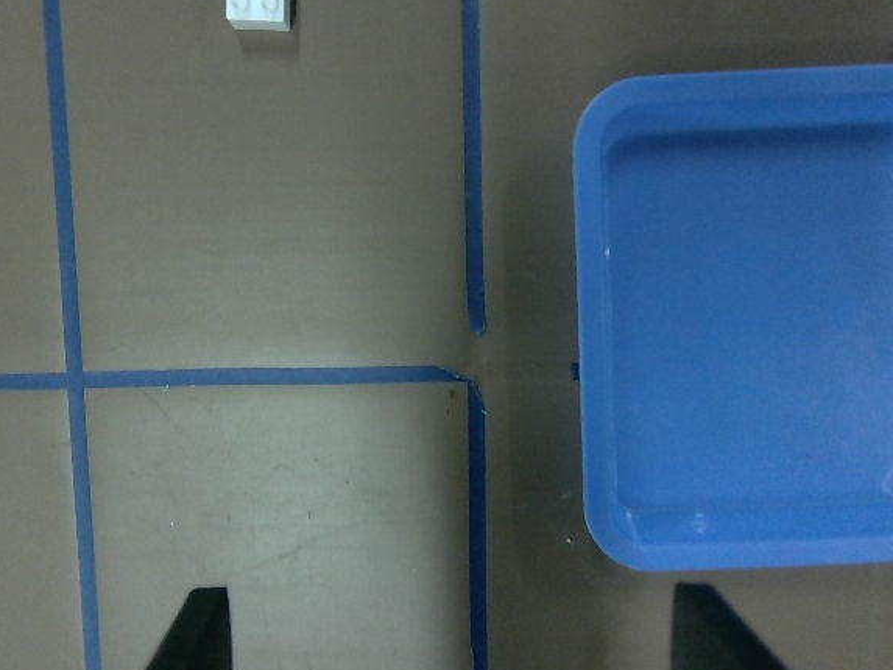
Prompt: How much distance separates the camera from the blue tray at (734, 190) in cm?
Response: That's 41.2 cm.

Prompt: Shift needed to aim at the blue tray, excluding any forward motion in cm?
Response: Translate 17.7 cm right and 11.0 cm up.

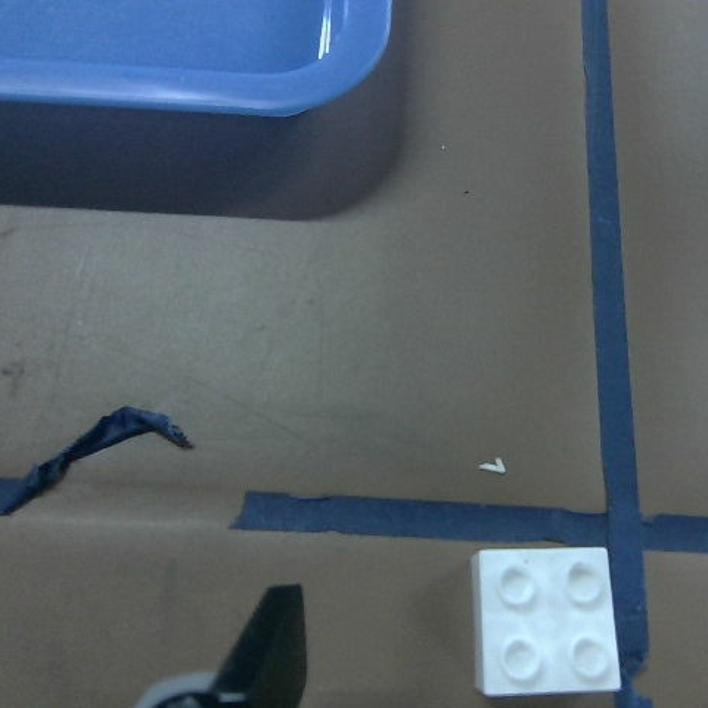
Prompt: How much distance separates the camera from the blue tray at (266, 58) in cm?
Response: That's 23.6 cm.

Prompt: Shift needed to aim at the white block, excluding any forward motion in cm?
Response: Translate 0.9 cm right and 0.5 cm down.

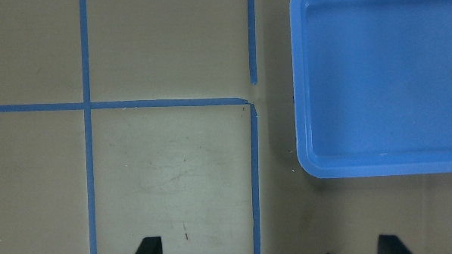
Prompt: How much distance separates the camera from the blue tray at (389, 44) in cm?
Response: That's 49.0 cm.

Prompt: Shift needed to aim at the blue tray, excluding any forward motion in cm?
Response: Translate 18.7 cm right and 11.6 cm up.

